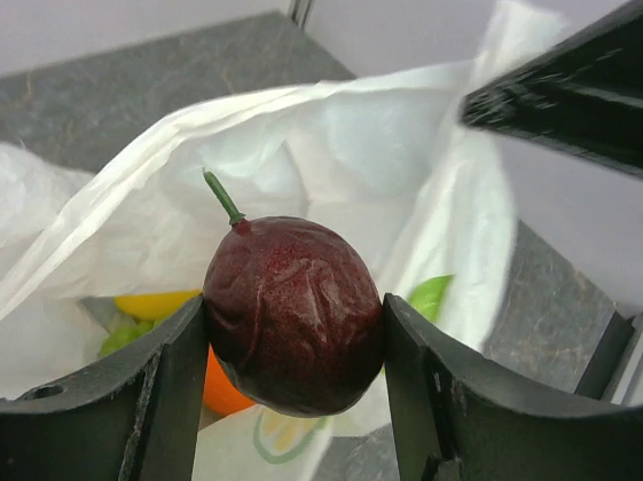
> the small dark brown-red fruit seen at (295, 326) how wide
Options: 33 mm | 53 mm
53 mm
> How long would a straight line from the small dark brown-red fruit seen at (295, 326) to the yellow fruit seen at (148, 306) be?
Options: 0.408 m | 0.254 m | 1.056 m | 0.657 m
0.254 m
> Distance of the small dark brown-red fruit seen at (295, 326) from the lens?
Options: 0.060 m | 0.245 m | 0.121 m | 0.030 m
0.121 m
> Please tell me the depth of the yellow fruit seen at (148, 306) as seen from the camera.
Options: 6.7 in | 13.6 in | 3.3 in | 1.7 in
13.6 in
